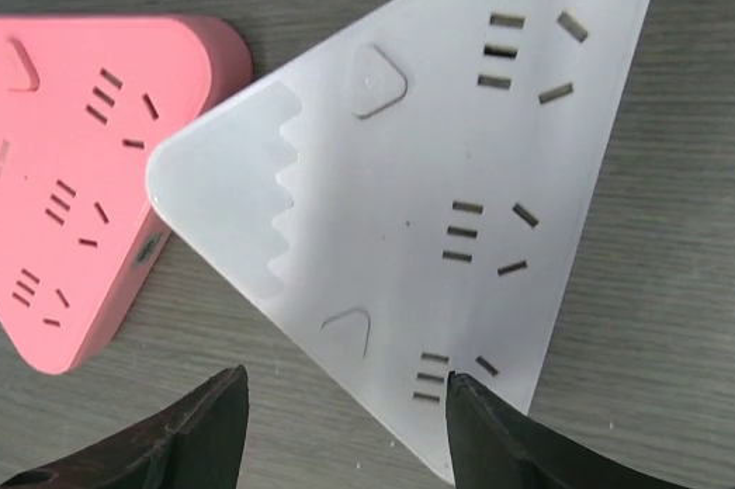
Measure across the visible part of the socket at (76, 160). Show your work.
Real size ~ 12.3 cm
Edges: (76, 18), (76, 364)
Size in the image = 364 - 18 = 346 px
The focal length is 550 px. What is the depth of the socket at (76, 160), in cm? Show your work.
Distance from the camera = focal length * real size / size in the image = 550 * 12.3 / 346 = 19.6 cm
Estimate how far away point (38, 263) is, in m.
0.200
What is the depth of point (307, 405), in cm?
21.7
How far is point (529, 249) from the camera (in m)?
0.136
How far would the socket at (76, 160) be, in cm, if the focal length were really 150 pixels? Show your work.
Distance from the camera = focal length * real size / size in the image = 150 * 12.3 / 346 = 5.3 cm
